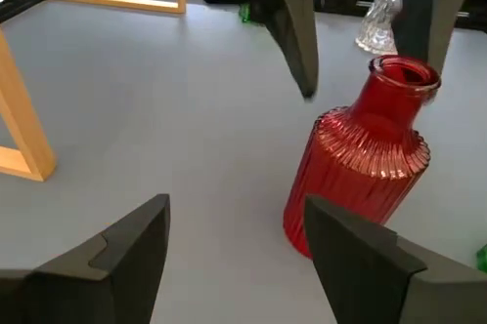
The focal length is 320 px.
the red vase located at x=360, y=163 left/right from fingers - right by 0.062 metres
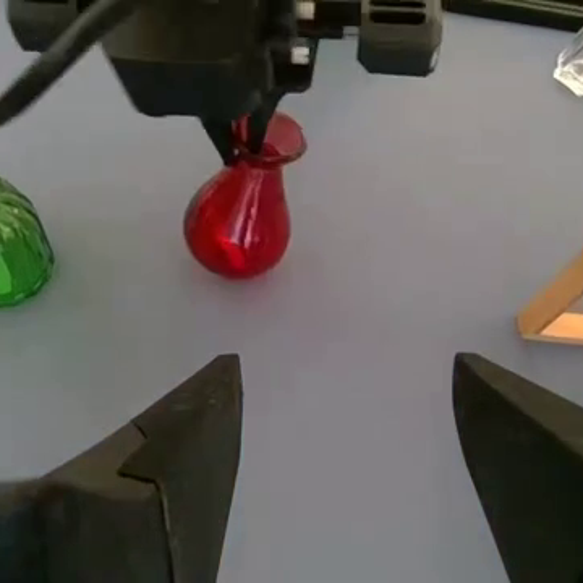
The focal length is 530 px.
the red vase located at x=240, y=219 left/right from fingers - left by 0.041 metres
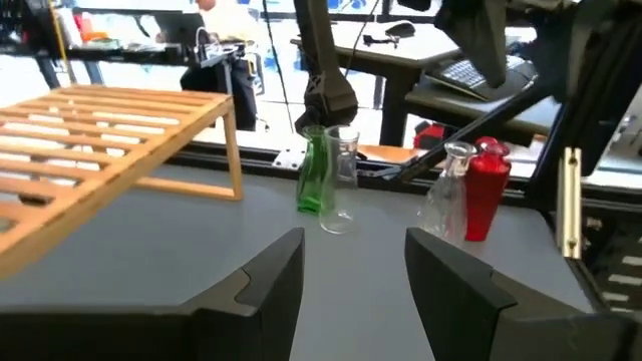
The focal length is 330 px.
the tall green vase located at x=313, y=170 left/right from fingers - left by 0.027 metres
